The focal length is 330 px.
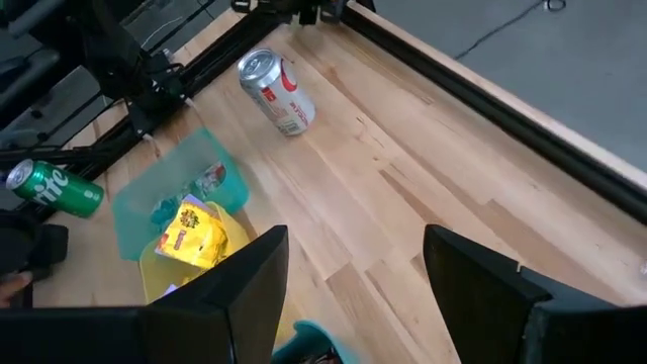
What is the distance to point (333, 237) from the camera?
1.333 ft

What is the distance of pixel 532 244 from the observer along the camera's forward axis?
323mm

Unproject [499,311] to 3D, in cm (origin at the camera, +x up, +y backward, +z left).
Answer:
(-2.6, -6.6, -3.5)

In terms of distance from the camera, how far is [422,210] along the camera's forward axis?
1.244 ft

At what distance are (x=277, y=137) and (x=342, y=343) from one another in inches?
12.22

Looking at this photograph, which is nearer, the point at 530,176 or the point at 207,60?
the point at 530,176

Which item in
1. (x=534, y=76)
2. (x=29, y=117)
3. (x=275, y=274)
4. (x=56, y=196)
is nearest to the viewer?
(x=275, y=274)

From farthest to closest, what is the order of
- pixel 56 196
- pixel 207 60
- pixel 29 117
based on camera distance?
pixel 29 117 > pixel 207 60 > pixel 56 196

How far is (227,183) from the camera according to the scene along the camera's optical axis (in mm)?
440

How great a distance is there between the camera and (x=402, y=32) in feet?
1.655

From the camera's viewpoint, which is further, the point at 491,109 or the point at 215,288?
the point at 491,109

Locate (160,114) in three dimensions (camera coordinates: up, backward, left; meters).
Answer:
(0.132, -0.635, 0.331)

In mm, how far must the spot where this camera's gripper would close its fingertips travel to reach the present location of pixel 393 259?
273

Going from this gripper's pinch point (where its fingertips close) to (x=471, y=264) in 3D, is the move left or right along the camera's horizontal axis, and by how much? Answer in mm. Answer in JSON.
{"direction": "right", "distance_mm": 23}

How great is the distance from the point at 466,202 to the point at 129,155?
62.0 cm

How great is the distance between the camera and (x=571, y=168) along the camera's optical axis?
1.087ft

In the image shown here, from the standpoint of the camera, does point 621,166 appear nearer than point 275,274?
No

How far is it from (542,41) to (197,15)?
8.126 feet

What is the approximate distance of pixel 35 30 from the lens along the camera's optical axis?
813mm

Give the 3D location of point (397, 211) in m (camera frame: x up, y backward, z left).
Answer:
(-0.035, -0.390, -0.081)

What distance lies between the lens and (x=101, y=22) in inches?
18.79

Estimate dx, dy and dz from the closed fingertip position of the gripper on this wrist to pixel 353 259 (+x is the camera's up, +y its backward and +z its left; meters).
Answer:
(-0.072, -0.275, -0.017)

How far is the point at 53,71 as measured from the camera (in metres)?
0.884

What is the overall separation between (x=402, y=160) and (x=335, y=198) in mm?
100

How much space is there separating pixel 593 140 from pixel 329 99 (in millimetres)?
1144

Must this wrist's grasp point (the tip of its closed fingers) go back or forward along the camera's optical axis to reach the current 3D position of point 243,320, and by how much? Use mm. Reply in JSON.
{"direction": "back", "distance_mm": 44}

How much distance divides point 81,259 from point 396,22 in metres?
1.779
